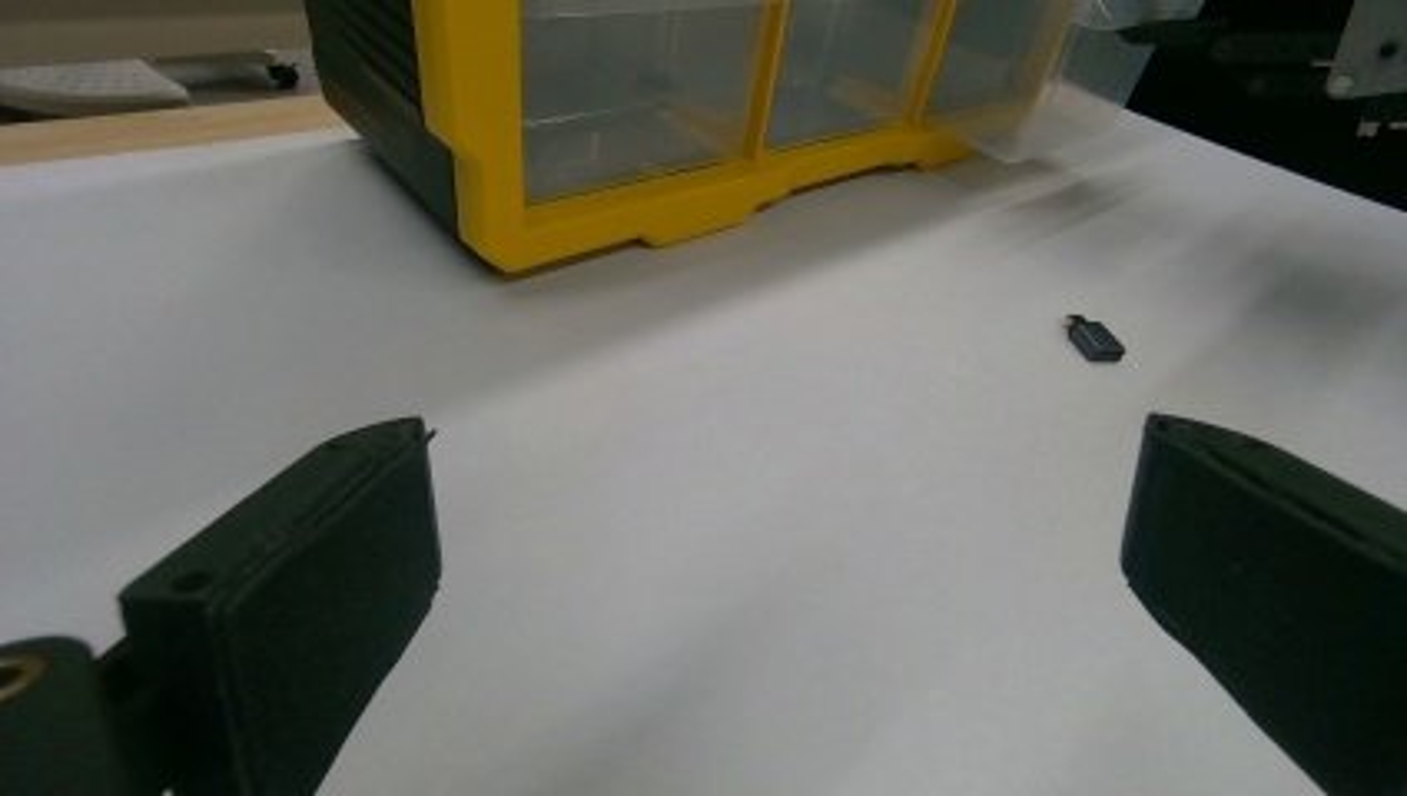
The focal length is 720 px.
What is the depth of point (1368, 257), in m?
0.403
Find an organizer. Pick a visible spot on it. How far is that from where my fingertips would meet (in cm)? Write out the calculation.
Where the fingertips would meet: pixel (765, 446), depth ≈ 11.4 cm
Organizer: pixel (589, 124), depth ≈ 25.9 cm
Forward = object depth - fingertip depth = 25.9 - 11.4 = 14.5 cm
Right of the fingertips ≈ -5.1 cm
Down from the fingertips ≈ -10.6 cm
Straight-line distance = √(forward² + right² + down²) = √(14.5² + (-5.1)² + (-10.6)²) = 18.7 cm
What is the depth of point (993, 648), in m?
0.178
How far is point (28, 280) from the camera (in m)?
0.232
